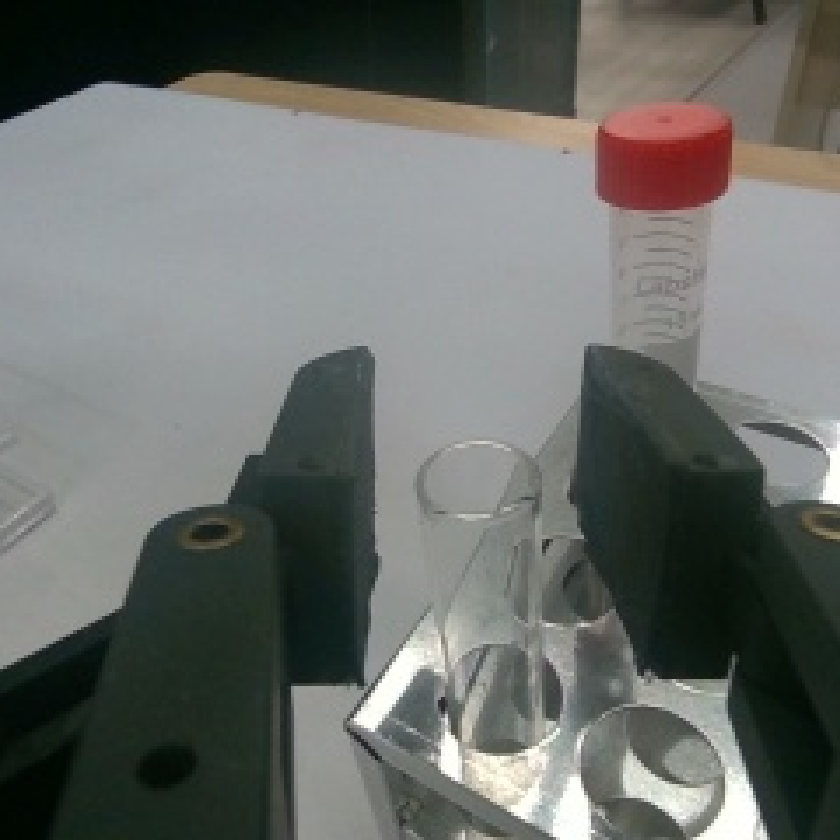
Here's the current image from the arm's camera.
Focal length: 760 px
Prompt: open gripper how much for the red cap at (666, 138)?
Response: Somewhere near 20 millimeters.

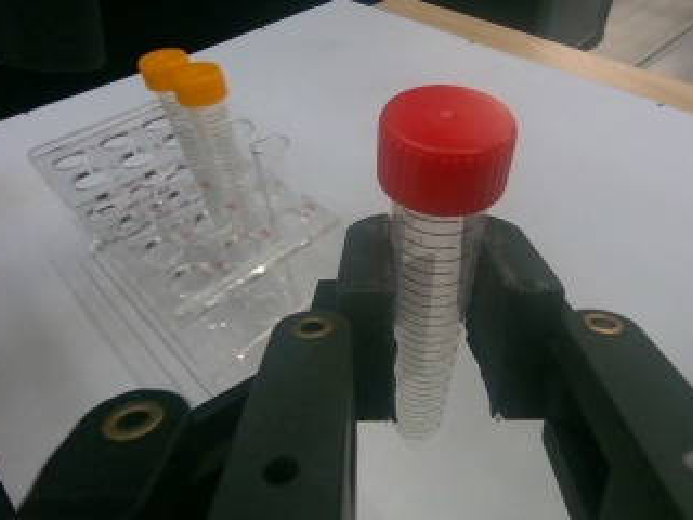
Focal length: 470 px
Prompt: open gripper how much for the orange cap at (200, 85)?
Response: Somewhere near 20 millimeters.

